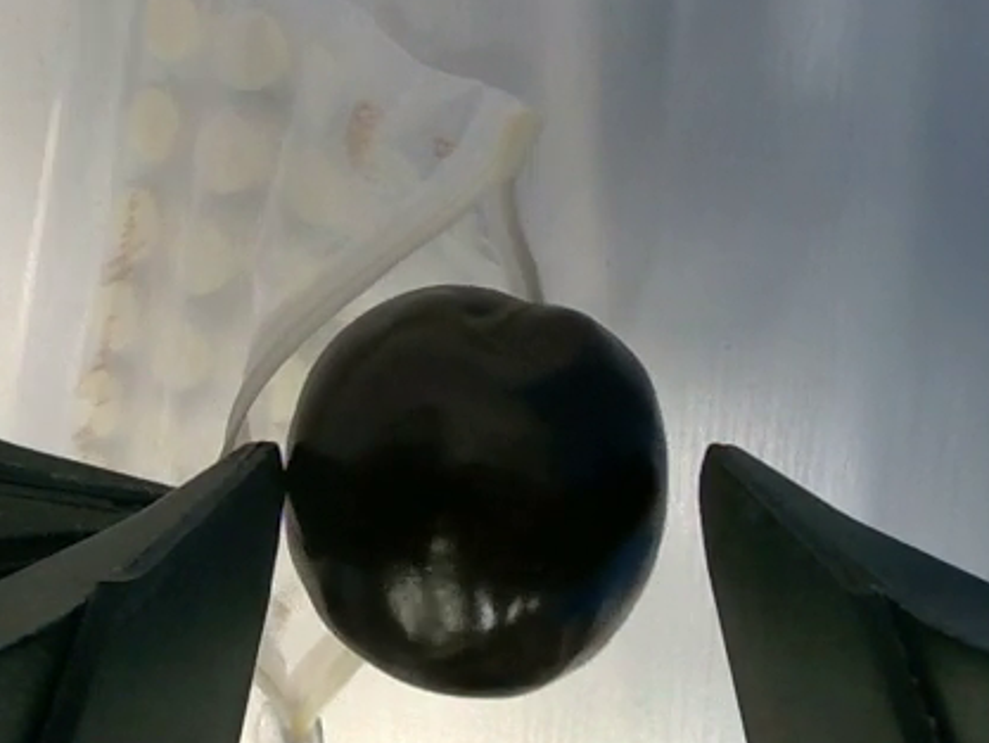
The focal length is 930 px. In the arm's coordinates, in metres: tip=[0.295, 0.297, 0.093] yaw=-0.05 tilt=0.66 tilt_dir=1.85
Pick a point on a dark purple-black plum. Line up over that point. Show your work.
Dark purple-black plum: pixel (470, 523)
Spot straight below the gripper: (487, 468)
Gap right in the image ~ 0.003 m
Gap up in the image ~ -0.001 m
Image right, in the arm's axes = (cos(yaw), sin(yaw)) = (cos(-0.05), sin(-0.05)) = (0.999, -0.050)
Image up, in the arm's axes = (-sin(yaw), cos(yaw)) = (0.050, 0.999)
Move = gap right * image right + gap up * image up = 0.003 * (0.999, -0.050) + (-0.001) * (0.050, 0.999) = (0.003, -0.001) m
Target = tip + move = (0.295, 0.297) + (0.003, -0.001) = (0.298, 0.296) m
Distance to move = sqrt(0.003**2 + (-0.001)**2) = 0.003 m
Lined up before the move (within 0.02 m)? 0.003 < 0.02, so yes
